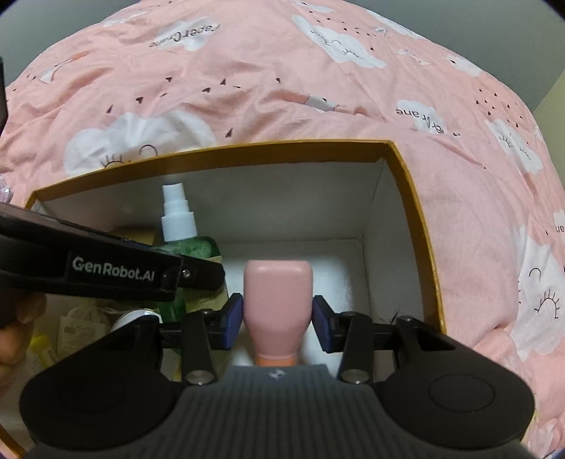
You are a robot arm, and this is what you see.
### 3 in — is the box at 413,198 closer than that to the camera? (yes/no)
No

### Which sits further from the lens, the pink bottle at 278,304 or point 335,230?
Point 335,230

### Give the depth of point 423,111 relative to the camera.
Roughly 17.1 in

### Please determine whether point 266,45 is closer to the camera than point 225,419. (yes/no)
No

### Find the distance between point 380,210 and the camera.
Roughly 6.7 in

